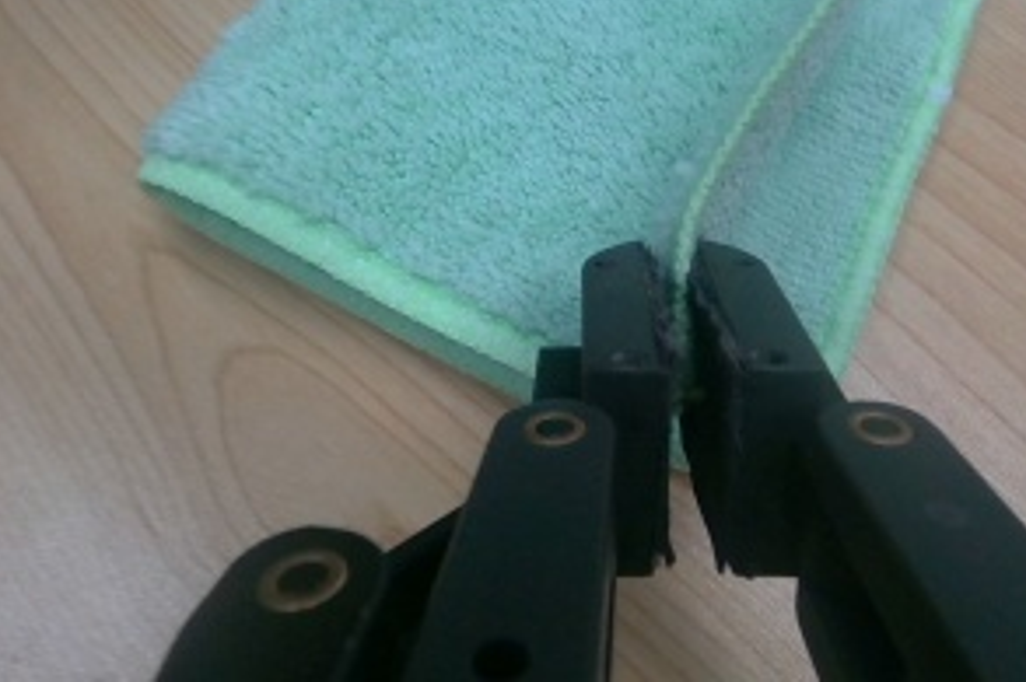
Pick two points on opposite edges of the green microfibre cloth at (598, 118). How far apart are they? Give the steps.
Physical size ≈ 14.9 cm
Endpoints: (162, 118), (936, 118)
Apparent size = 936 - 162 = 774 px
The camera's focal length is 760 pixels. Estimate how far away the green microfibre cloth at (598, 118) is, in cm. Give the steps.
Distance = focal length · physical size / apparent size = 760 · 14.9 / 774 = 14.6 cm
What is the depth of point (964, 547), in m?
0.055
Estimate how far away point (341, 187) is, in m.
0.140
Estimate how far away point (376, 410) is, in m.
0.128
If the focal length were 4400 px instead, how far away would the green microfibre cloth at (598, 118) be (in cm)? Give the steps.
Distance = focal length · physical size / apparent size = 4400 · 14.9 / 774 = 84.7 cm
